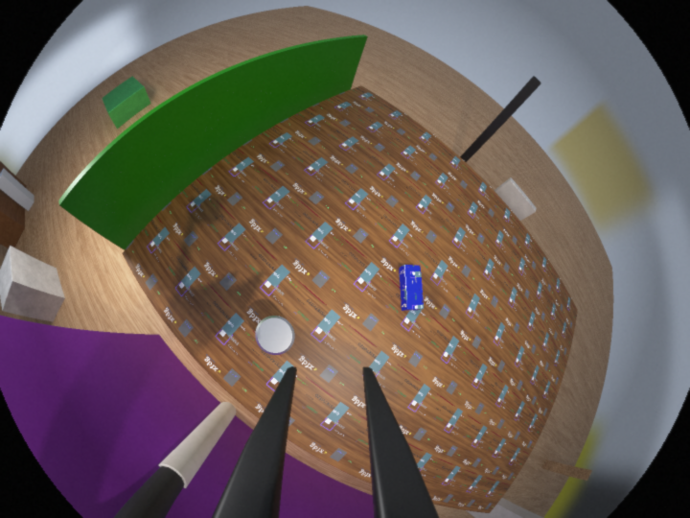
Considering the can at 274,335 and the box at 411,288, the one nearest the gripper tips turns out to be the can.
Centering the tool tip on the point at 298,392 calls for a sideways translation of 87 mm left.
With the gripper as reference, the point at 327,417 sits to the left.
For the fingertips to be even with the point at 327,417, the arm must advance 145 mm.
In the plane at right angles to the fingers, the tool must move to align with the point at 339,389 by 1 mm right and 335 mm down.
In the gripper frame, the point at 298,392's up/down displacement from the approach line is 325 mm down.
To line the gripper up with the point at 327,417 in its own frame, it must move 380 mm down.
